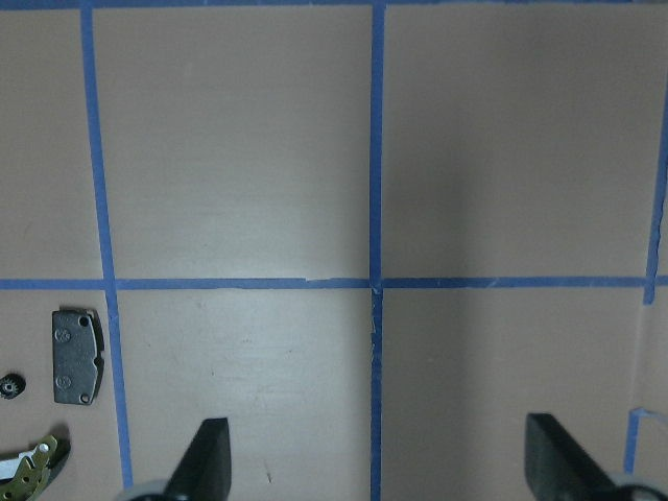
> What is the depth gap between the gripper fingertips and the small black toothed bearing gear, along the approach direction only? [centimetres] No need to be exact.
roughly 27 cm
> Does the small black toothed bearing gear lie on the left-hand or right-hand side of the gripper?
left
